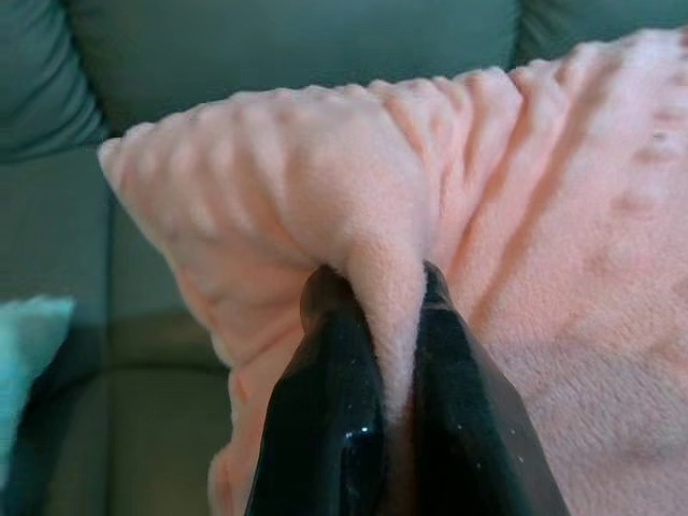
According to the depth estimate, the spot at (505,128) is 13.5 centimeters from the camera.
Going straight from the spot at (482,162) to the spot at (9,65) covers 52.4 centimeters.
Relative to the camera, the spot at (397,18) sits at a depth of 51.4 centimeters.
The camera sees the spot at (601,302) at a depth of 9.5 centimeters.
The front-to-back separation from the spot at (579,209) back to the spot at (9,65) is 32.7 centimeters.
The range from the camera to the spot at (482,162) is 12.5 centimeters.
